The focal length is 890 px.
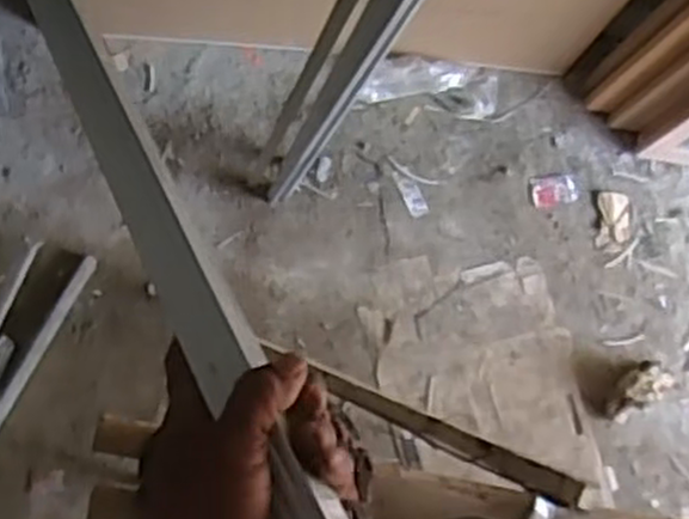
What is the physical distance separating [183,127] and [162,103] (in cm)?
9.7

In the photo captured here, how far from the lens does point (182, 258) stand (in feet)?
1.515

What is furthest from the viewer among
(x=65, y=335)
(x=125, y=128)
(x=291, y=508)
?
(x=65, y=335)

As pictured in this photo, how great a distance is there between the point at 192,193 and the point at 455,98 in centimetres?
85.5

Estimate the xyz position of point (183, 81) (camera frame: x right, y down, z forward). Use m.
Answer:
(-0.494, -0.548, 2.677)

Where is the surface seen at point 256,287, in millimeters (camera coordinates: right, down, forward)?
(-272, 83, 2702)

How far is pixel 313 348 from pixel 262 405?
2.329 metres

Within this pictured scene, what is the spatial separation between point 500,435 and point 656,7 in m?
1.279

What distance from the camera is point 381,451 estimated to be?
2704mm

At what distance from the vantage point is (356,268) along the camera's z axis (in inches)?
109.52

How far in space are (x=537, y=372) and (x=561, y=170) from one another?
0.617 m

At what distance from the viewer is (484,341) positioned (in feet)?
9.361

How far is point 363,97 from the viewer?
274.3 centimetres

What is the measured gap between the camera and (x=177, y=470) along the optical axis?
0.412m

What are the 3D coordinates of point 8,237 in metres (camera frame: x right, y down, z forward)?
(-1.003, -0.065, 2.537)

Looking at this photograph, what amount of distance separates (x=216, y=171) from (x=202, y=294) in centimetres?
227.1

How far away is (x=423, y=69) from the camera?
9.131 ft

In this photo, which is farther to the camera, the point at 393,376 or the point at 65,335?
the point at 393,376

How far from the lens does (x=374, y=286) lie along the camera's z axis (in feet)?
9.165

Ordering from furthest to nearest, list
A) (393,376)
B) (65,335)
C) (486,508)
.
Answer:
(393,376), (65,335), (486,508)

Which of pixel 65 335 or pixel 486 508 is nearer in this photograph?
pixel 486 508

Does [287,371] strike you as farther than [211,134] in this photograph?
No

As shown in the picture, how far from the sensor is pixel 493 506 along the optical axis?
1.377 metres
